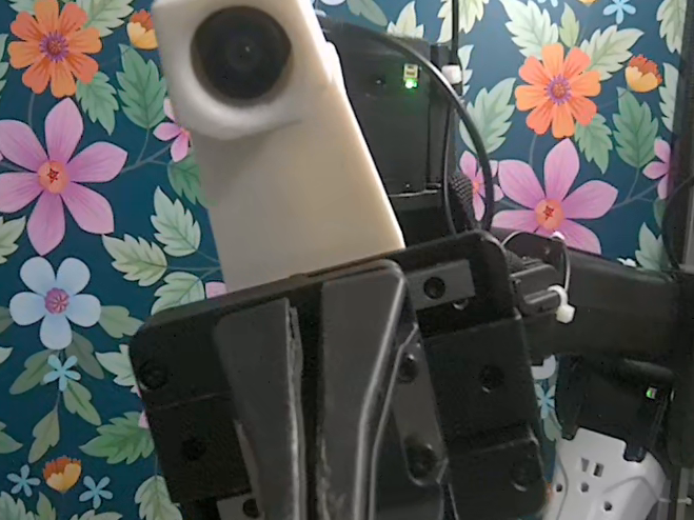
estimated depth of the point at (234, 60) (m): 0.166
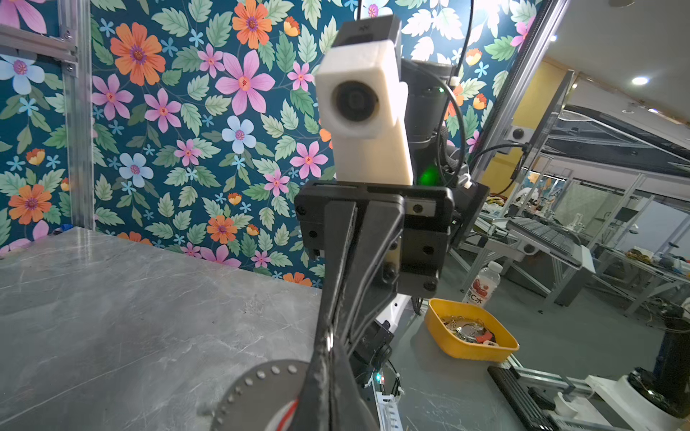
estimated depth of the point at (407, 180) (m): 0.168
